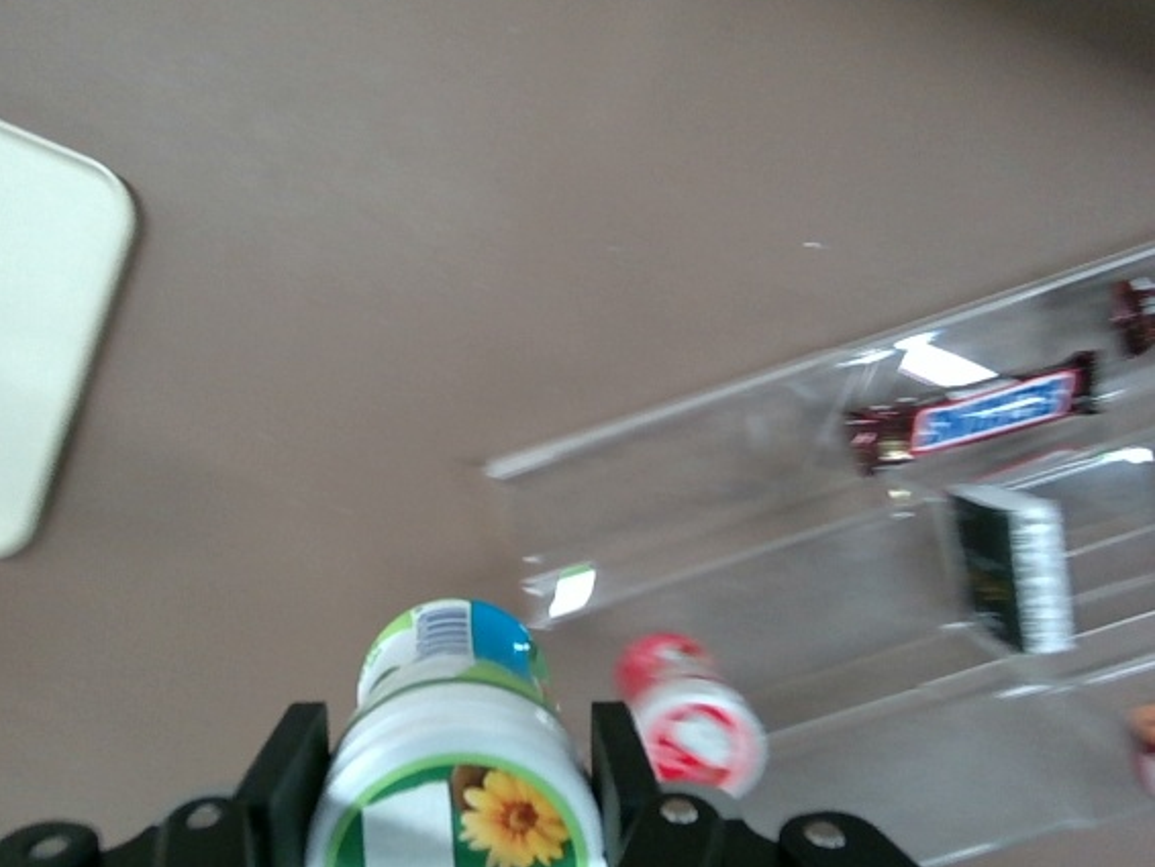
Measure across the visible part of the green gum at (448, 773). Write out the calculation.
Real span ≈ 4.5 cm
Edges: (327, 773), (582, 773)
Apparent span = 582 − 327 = 255 px
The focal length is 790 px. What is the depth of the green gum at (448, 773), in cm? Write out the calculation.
Distance from the camera = focal length × real span ÷ apparent span = 790 × 4.5 ÷ 255 = 13.9 cm
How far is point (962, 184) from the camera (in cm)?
48.2
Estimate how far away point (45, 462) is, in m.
0.508
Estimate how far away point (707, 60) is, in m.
0.476
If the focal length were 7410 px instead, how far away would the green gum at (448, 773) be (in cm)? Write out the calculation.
Distance from the camera = focal length × real span ÷ apparent span = 7410 × 4.5 ÷ 255 = 130.8 cm
